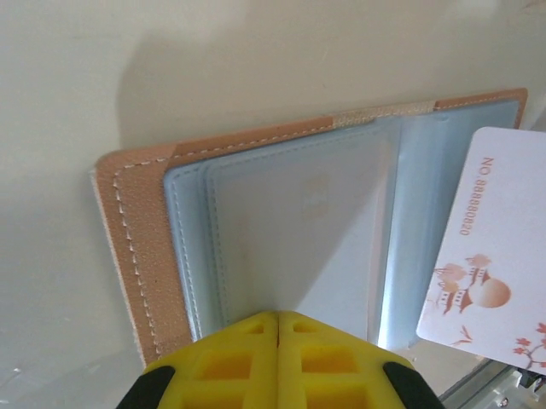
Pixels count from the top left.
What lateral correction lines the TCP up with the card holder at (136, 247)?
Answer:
3.1 centimetres left
